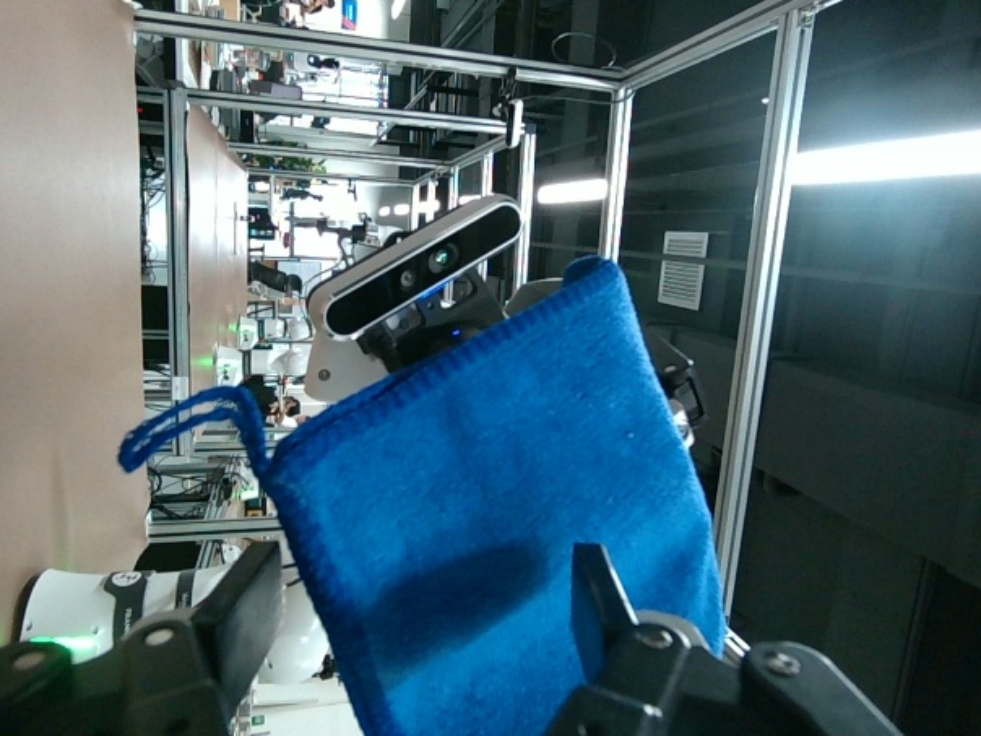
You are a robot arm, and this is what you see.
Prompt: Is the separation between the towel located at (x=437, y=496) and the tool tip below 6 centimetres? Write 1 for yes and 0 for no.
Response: 1

